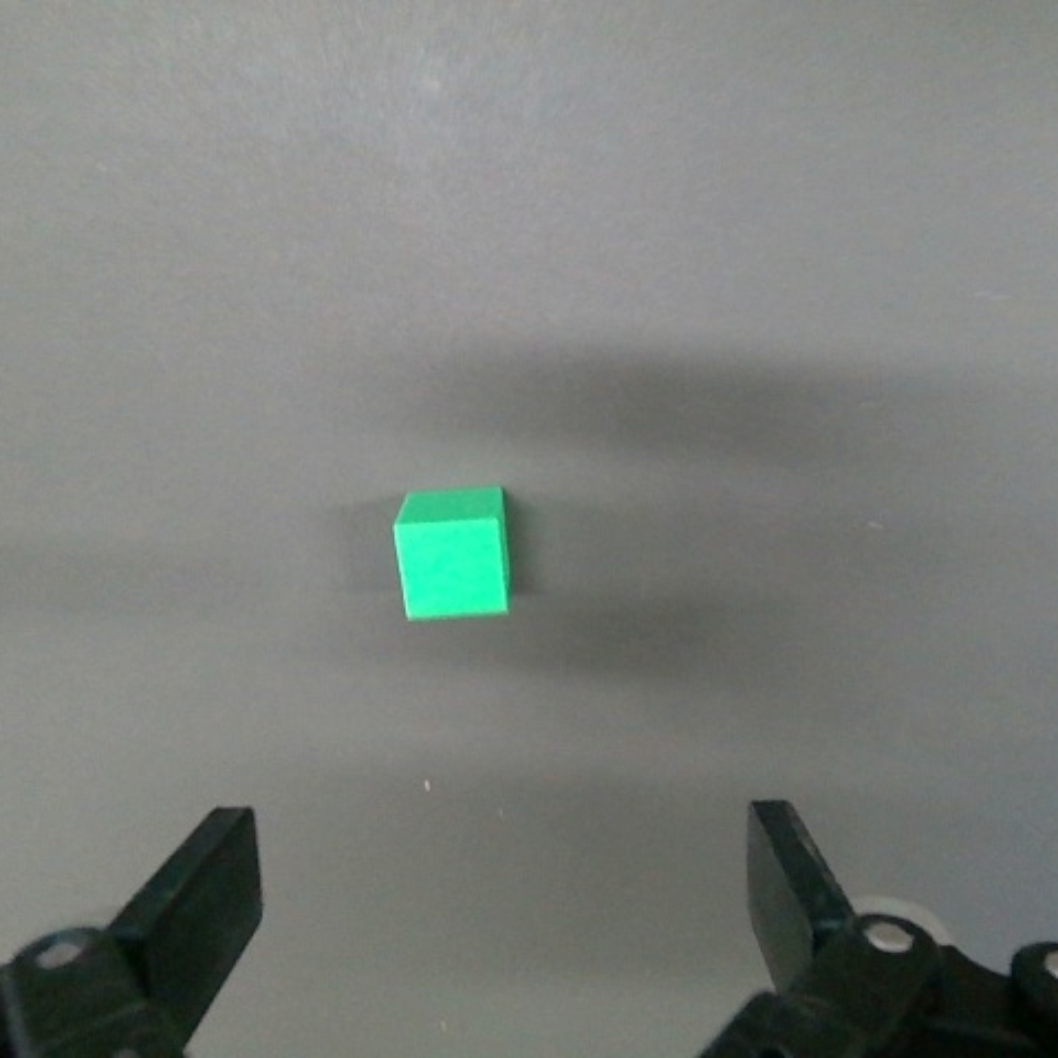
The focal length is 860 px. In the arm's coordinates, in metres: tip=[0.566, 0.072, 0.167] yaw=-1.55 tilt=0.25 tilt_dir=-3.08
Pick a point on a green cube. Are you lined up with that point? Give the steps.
Green cube: at (452, 549)
Going straight down, the gripper lands at: (527, 551)
Error right in the image ~ -0.024 m
Error up in the image ~ 0.014 m
Image right, in the arm's axes = (cos(yaw), sin(yaw)) = (cos(-1.55), sin(-1.55)) = (0.021, -1.000)
Image up, in the arm's axes = (-sin(yaw), cos(yaw)) = (1.000, 0.021)
Move = error right * image right + error up * image up = -0.024 * (0.021, -1.000) + 0.014 * (1.000, 0.021) = (0.013, 0.024) m
New position = tip + move = (0.566, 0.072) + (0.013, 0.024) = (0.579, 0.096) m
Distance to move = sqrt(0.013**2 + 0.024**2) = 0.027 m
Lined up (within 0.02 m)? 0.027 >= 0.02, so no
